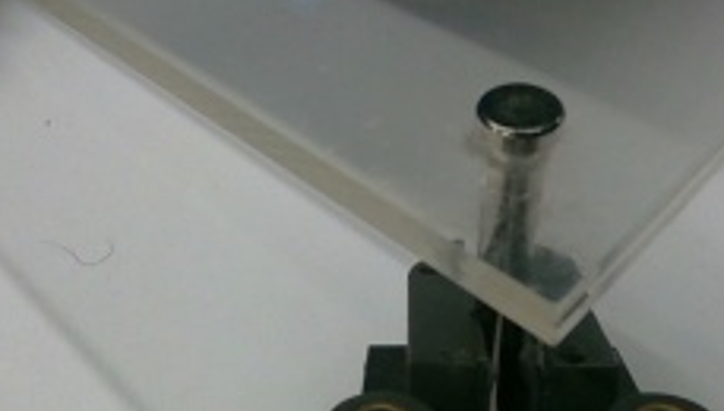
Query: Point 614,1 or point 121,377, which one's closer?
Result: Point 121,377
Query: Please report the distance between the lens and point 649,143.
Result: 12.8 cm
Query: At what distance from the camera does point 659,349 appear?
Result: 11.3 cm
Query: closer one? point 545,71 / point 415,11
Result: Point 545,71
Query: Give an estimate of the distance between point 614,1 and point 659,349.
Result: 9.2 cm
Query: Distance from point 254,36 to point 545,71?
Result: 7.8 cm
